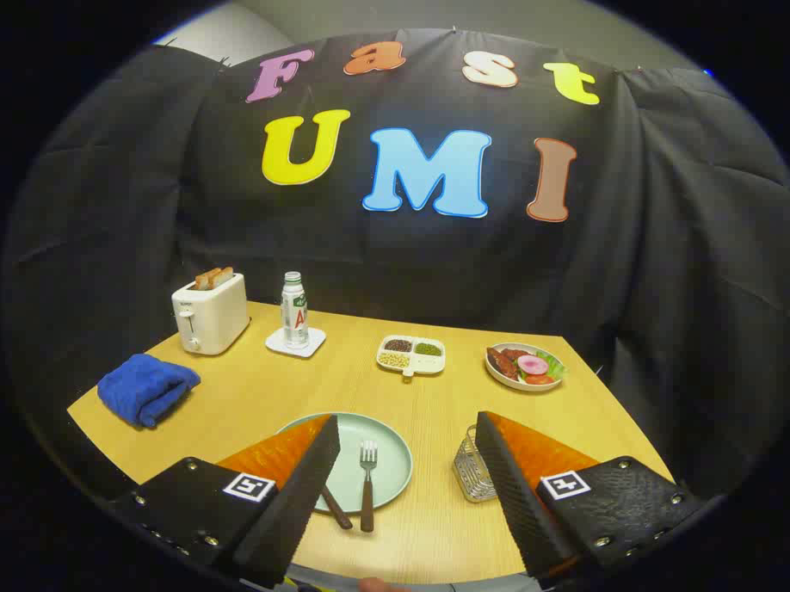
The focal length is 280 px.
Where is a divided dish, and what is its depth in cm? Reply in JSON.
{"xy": [410, 354], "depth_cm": 64.7}
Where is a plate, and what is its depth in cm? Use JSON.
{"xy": [394, 456], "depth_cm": 35.4}
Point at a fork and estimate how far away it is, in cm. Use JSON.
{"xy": [367, 484], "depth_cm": 30.2}
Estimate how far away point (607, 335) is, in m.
0.786
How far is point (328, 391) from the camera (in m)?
0.506
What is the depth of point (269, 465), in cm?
8.4
